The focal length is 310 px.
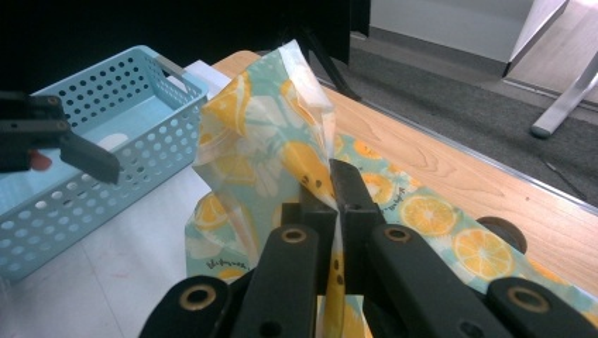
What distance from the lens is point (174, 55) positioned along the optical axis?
40.72 inches

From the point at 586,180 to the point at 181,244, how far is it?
1.270 metres

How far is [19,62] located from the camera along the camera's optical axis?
72.7 cm

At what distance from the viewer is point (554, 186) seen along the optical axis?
1.005 m

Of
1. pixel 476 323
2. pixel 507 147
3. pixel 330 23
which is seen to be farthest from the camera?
pixel 330 23

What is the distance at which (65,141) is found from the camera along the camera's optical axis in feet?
0.683

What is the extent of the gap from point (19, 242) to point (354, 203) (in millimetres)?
360

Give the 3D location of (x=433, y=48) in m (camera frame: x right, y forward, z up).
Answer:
(0.685, 1.545, 0.609)

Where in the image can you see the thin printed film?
(264, 141)

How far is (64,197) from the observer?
300mm

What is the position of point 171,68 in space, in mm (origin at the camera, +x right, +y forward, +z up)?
(-171, 412, 136)

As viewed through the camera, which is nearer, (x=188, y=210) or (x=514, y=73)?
(x=188, y=210)

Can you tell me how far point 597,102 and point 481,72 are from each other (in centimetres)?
43.7

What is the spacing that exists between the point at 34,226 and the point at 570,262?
1.659 ft

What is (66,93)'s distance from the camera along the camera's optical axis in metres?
0.427

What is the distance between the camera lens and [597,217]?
0.304 meters

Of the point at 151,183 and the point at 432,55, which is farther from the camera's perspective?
the point at 432,55

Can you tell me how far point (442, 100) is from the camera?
1.347 metres
